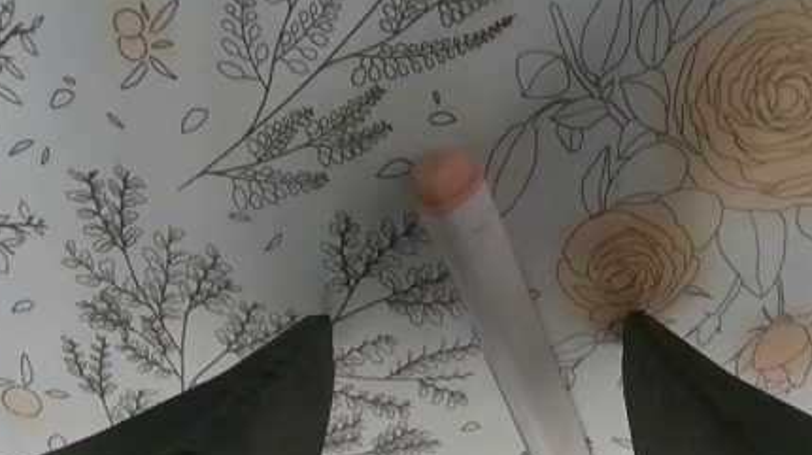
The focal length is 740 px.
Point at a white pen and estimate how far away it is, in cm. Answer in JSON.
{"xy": [465, 223], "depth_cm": 13.5}
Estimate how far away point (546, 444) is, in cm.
15.5
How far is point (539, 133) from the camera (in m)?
0.131
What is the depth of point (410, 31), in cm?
12.3
